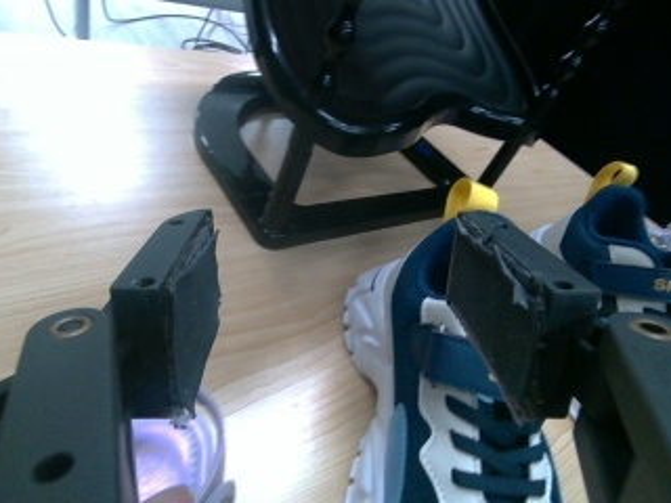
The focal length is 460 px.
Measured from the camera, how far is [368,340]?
0.863 feet

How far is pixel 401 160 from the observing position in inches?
19.26

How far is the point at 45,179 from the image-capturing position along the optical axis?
11.24 inches

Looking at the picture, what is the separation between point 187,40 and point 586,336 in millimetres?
2281

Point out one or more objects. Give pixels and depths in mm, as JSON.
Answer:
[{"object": "pale purple shoe", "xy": [181, 462], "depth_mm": 195}]

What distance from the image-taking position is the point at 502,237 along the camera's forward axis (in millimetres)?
95

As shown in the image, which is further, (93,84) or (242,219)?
(93,84)

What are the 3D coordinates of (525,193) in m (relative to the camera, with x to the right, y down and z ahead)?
(0.218, -0.067, 0.538)

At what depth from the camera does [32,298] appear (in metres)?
0.22

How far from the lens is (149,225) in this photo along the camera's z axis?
290mm

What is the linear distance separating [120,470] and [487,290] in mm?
73

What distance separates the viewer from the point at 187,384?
0.08 m

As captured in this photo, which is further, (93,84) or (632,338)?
(93,84)

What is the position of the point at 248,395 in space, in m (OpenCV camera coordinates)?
(-0.045, 0.074, 0.233)

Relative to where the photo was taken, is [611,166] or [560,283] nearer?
[560,283]

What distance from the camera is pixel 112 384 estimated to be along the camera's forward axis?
0.06 meters

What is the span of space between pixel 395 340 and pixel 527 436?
6.7cm

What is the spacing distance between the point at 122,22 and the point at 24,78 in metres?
1.89
